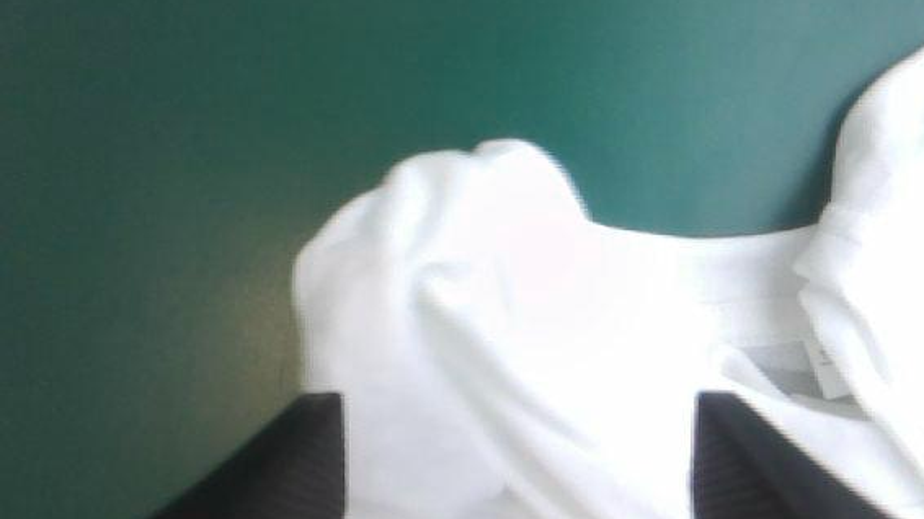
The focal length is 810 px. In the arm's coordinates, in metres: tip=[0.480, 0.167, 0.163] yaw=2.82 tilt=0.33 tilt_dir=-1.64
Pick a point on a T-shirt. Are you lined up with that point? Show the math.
T-shirt: pixel (519, 350)
Going straight down, the gripper lands at: (550, 345)
Error right in the picture ≈ -0.008 m
Error up in the picture ≈ -0.001 m
Picture right, in the arm's axes = (cos(yaw), sin(yaw)) = (cos(2.82), sin(2.82)) = (-0.949, 0.316)
Picture up, in the arm's axes = (-sin(yaw), cos(yaw)) = (-0.316, -0.949)
Move = error right × picture right + error up × picture up = -0.008 × (-0.949, 0.316) + (-0.001) × (-0.316, -0.949) = (0.008, -0.002) m
New position = tip + move = (0.480, 0.167) + (0.008, -0.002) = (0.488, 0.165) m
Distance to move = √(0.008² + (-0.002)²) = 0.008 m
Lined up (within 0.02 m)? 0.008 < 0.02, so yes
